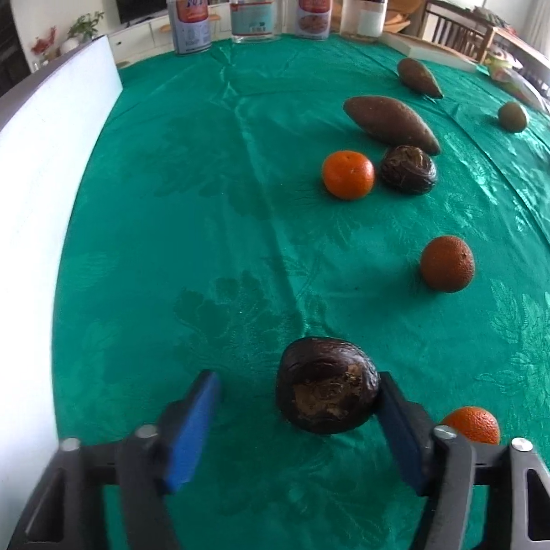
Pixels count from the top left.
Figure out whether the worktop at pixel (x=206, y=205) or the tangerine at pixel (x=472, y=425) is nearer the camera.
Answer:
tangerine
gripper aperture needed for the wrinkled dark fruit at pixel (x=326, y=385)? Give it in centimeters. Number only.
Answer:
4.0
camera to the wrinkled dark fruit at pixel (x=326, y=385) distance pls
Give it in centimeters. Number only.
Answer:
10.0
